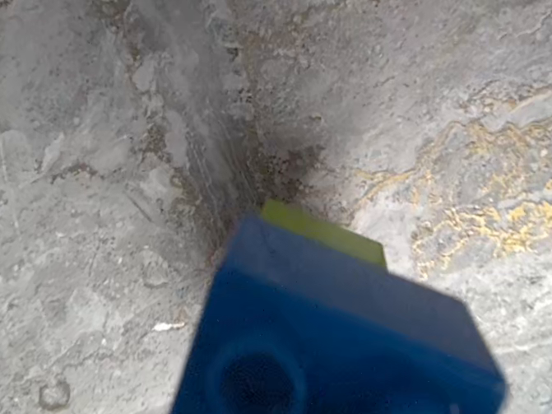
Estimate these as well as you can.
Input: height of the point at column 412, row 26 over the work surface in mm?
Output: Measured up from the work surface, the point at column 412, row 26 is at 0 millimetres.
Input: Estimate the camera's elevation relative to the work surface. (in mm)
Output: The lens's height over the work surface is 185 millimetres.
